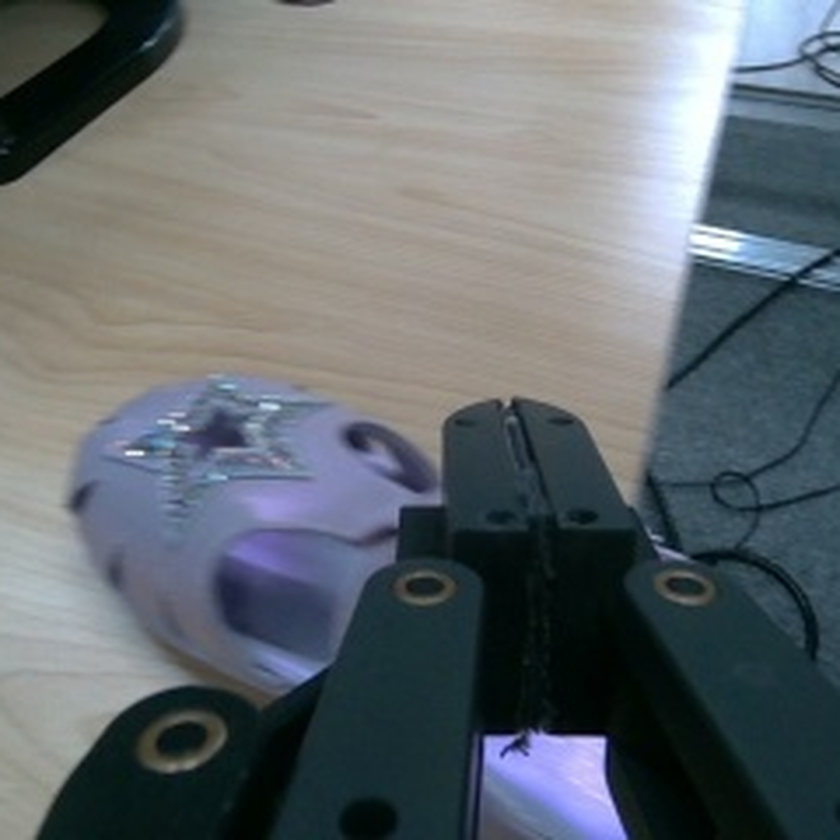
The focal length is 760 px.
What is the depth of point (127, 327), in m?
0.267
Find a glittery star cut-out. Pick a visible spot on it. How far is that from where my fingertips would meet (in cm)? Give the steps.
Where the fingertips would meet: pixel (502, 463), depth ≈ 11.2 cm
Glittery star cut-out: pixel (218, 442), depth ≈ 16.9 cm
Ahead = object depth − fingertip depth = 16.9 − 11.2 = 5.7 cm
Right of the fingertips ≈ -5.8 cm
Down from the fingertips ≈ -0.1 cm
Distance = √(ahead² + right² + down²) = √(5.7² + (-5.8)² + (-0.1)²) = 8.1 cm
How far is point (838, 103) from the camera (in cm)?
152.9
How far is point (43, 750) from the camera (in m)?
0.174
